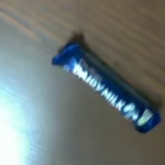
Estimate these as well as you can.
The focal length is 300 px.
(1) Guess how far the Dairy Milk bar at column 106, row 83 is from the lens. Answer in inches. Roughly is fine. Just the number.
Solution: 13
(2) How far are pixel column 123, row 137 and the Dairy Milk bar at column 106, row 83 from each other in inches? Roughly is fine. Just the number.
Solution: 3
(3) Give the 3D distance separating pixel column 126, row 79 and pixel column 83, row 152. Answer in inches. Roughly is fine. Just the number.
Solution: 4
(4) distance from camera to pixel column 126, row 79 in inches? Roughly is fine. Just the number.
Solution: 14
(5) Estimate the camera's range to pixel column 83, row 152. Answer in inches. Roughly is fine. Just the number.
Solution: 15
(6) How far into the scene is pixel column 159, row 148, counting from the camera in inches? Roughly is fine. Just the number.
Solution: 15
(7) Checking: how far is pixel column 26, row 48 from my camera right now in inches? Roughly is fine. Just the number.
Solution: 14
(8) Estimate depth: pixel column 123, row 137. Answer in inches. Roughly is fine. Just the number.
Solution: 15
